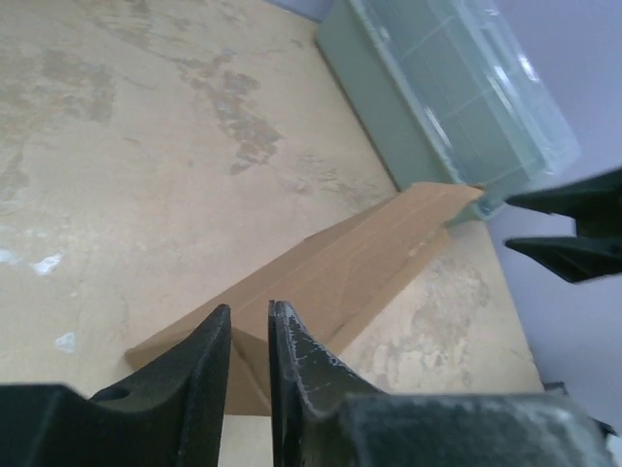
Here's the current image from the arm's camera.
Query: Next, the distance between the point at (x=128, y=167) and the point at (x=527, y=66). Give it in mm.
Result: 610 millimetres.
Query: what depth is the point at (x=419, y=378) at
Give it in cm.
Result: 58.4 centimetres.
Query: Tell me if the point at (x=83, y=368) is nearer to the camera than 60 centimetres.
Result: Yes.
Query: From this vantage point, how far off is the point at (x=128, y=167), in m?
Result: 0.425 metres.
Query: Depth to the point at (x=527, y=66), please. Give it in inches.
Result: 26.4 inches.
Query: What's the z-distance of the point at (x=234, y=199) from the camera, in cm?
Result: 49.6 centimetres.
